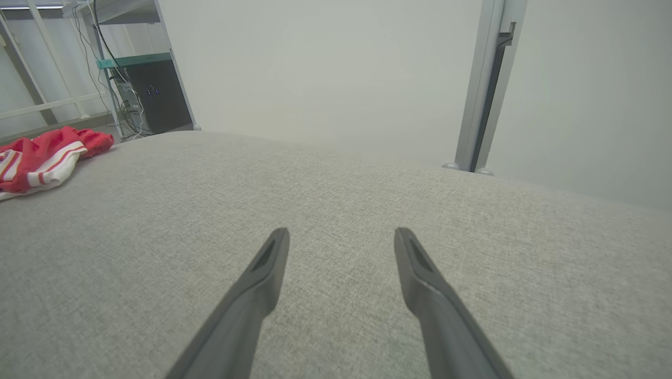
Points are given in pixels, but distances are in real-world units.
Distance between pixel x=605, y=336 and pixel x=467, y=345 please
0.09 meters.
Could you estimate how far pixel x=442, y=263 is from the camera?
0.14 meters.
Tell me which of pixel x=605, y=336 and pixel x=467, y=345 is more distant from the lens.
Pixel x=605, y=336.
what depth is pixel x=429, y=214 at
0.19 meters.
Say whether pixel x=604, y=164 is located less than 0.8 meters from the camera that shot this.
Yes.
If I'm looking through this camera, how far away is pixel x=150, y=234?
0.18 meters.
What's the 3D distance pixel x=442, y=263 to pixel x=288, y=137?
0.76 meters.
